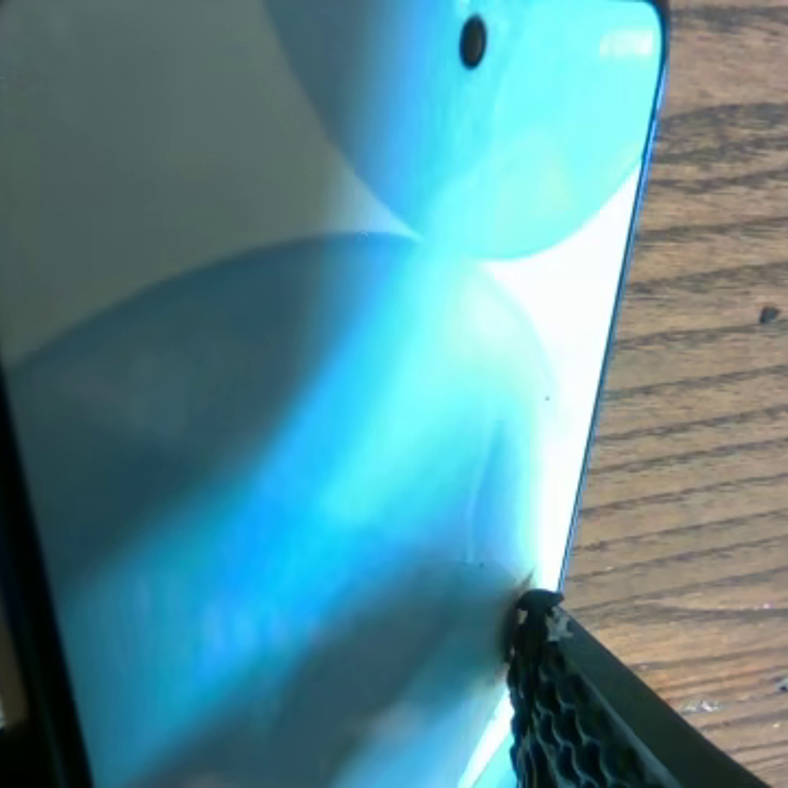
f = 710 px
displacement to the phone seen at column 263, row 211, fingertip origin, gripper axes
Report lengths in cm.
0.4 cm left, 5.9 cm up and 0.5 cm back
